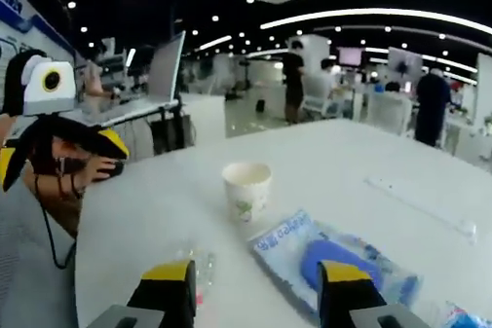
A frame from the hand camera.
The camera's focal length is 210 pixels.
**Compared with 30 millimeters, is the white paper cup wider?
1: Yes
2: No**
1: Yes

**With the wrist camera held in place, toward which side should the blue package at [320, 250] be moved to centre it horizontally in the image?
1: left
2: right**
1: left

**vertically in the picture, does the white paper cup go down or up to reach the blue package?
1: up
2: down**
2: down

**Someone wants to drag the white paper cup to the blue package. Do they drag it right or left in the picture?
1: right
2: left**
1: right

